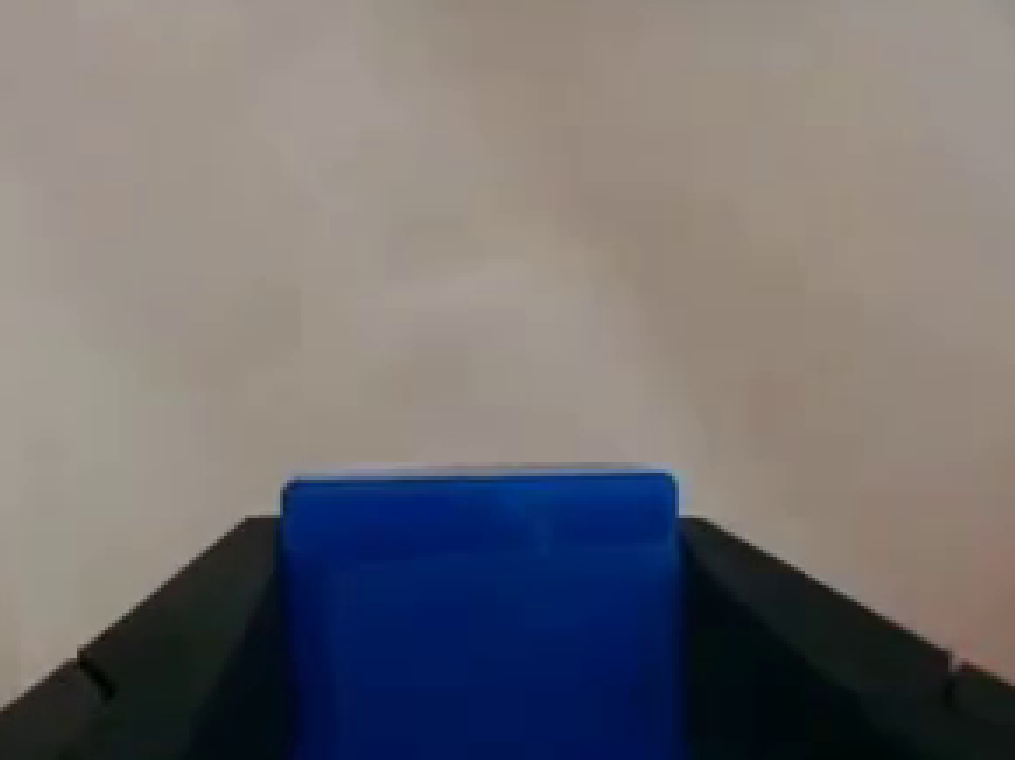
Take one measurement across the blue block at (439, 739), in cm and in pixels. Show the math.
Actual size ≈ 3.1 cm
Edges: (299, 745), (681, 729)
Apparent size = √((681 - 299)² + (745 - 729)²) = 382 px
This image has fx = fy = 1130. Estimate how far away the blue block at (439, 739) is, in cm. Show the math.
Distance = focal length · actual size / apparent size = 1130 · 3.1 / 382 = 9.2 cm
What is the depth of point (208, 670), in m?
0.07
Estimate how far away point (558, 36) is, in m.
0.26
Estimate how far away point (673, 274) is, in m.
0.25
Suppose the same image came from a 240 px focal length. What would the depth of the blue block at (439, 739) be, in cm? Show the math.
Distance = focal length · actual size / apparent size = 240 · 3.1 / 382 = 1.9 cm
